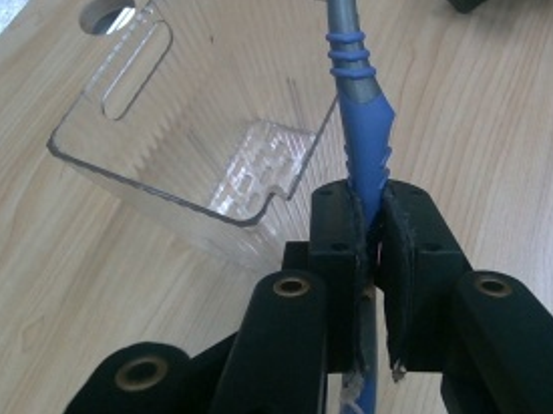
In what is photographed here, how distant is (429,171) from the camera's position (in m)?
0.26

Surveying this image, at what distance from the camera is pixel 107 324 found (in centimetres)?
26.8

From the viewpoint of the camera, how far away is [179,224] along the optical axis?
216 millimetres

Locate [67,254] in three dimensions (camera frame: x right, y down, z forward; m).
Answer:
(-0.132, 0.030, 0.295)

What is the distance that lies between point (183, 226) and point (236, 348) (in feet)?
0.52

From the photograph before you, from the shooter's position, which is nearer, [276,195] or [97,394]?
[97,394]

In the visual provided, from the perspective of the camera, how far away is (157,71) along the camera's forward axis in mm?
215

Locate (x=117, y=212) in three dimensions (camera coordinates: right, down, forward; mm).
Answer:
(-103, 3, 300)

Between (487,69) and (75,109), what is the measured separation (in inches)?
9.89

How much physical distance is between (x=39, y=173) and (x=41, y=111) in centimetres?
5.8

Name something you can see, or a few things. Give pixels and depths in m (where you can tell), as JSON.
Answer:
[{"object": "clear plastic bin", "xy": [163, 115]}, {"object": "utensil", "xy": [360, 145], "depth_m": 0.097}]

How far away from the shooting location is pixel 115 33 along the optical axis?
37.7 centimetres

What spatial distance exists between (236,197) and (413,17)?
18.9 centimetres

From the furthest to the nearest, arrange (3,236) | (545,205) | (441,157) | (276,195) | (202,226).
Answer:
(3,236) > (441,157) > (545,205) > (202,226) > (276,195)

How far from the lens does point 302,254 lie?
0.09 m

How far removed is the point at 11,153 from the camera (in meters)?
0.34

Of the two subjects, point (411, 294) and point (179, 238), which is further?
point (179, 238)

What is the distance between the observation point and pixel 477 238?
239 millimetres
